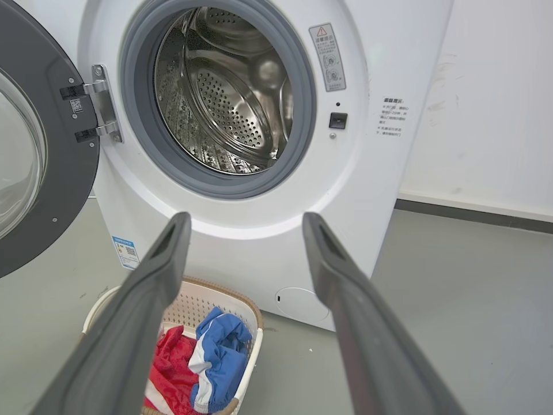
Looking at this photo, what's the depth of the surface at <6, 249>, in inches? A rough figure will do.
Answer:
Roughly 16 inches.
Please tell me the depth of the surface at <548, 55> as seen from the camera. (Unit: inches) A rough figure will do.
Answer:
That's 30 inches.
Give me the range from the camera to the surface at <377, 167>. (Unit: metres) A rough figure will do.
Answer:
Looks like 0.41 metres.
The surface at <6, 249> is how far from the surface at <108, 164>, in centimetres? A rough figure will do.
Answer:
I'd say 23 centimetres.
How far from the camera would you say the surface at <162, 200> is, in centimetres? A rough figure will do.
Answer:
The surface at <162, 200> sits about 58 centimetres away.
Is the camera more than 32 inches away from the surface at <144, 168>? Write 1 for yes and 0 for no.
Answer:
0
